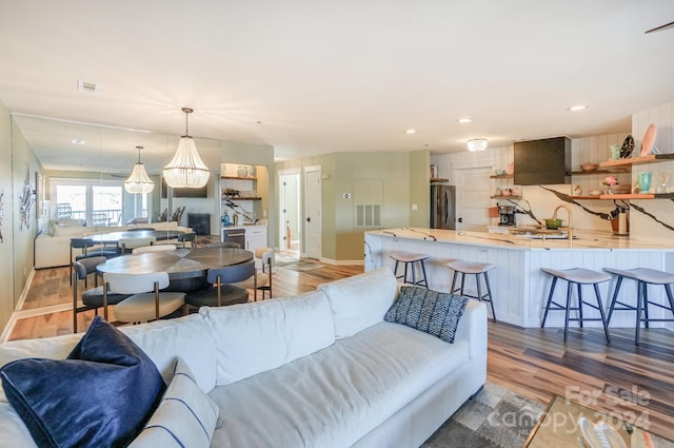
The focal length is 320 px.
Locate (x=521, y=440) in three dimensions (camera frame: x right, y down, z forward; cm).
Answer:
(104, 122, 181)

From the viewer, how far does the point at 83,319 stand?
3699mm

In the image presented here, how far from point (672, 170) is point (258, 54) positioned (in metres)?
4.61

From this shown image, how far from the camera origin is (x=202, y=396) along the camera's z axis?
1.25 meters

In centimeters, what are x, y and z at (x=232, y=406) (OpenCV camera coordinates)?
(-47, 81, 143)

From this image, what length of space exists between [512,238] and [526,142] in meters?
2.51

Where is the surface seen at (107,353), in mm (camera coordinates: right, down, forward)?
(-801, 453, 1124)

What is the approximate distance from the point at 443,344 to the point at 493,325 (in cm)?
189

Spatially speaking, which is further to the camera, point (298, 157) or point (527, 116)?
point (298, 157)

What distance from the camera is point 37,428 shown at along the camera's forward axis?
903 mm

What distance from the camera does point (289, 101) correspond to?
3525 mm

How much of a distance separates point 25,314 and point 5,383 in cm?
415

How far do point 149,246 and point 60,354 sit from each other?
3605 mm

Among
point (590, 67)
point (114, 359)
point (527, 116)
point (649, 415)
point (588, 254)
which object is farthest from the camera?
point (527, 116)

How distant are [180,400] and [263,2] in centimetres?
199

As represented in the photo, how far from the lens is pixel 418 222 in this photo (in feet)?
22.3

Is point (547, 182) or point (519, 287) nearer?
point (519, 287)

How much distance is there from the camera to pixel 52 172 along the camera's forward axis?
4.27 m

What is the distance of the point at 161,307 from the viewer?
267cm

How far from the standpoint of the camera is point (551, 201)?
18.8ft

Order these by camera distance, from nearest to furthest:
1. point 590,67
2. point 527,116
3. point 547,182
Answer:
1. point 590,67
2. point 527,116
3. point 547,182

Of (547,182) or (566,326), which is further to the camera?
(547,182)

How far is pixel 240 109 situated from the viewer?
12.4 feet
